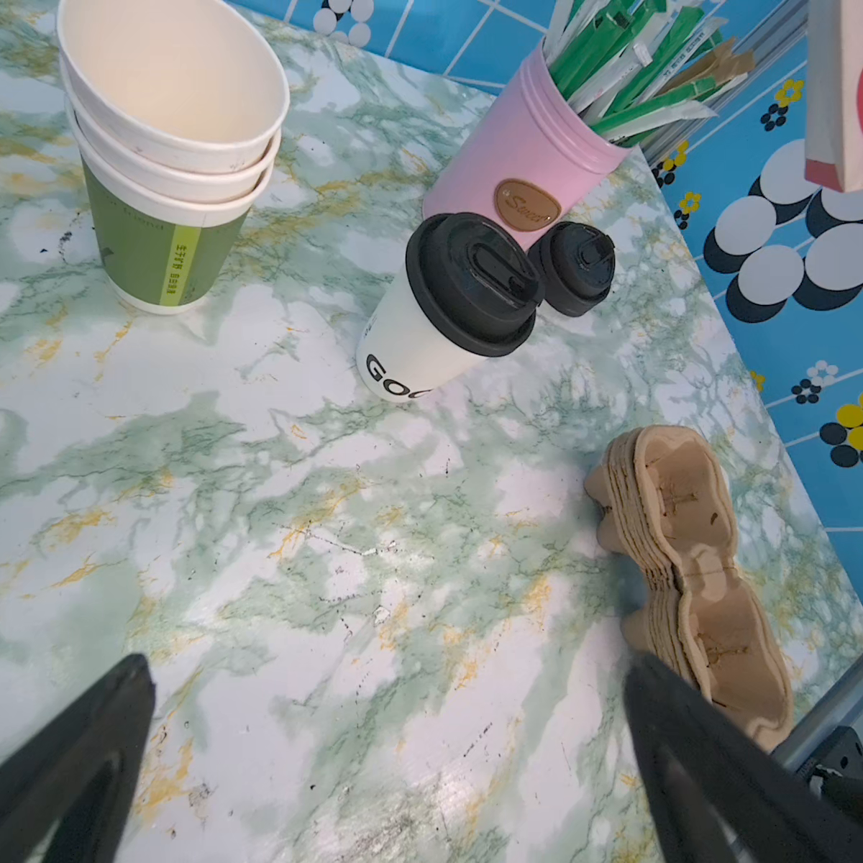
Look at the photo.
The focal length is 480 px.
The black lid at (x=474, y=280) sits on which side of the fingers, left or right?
Right.
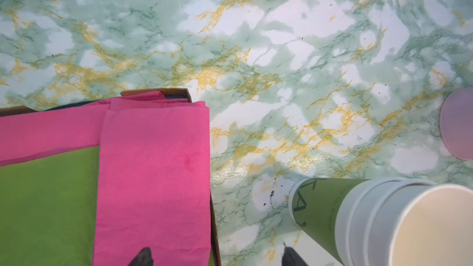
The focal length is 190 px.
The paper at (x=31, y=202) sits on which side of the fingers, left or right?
Left.
